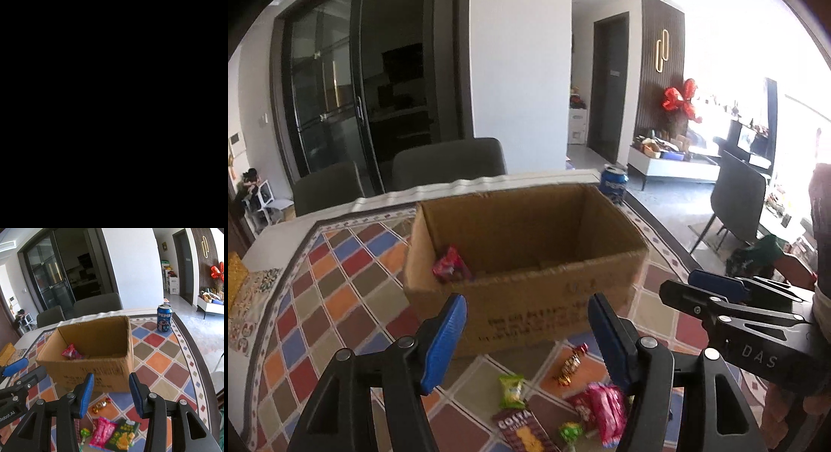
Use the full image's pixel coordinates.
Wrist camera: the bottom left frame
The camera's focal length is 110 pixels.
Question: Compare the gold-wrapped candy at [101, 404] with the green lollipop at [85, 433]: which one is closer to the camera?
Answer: the green lollipop

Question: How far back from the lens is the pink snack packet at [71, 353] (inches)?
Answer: 13.6 inches

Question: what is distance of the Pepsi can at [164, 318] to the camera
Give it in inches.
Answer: 14.6 inches

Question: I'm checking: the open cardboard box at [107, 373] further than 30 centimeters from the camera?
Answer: no

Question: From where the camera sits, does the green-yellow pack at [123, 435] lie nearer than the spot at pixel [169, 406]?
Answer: no

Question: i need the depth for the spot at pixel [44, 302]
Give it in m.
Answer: 1.636 meters

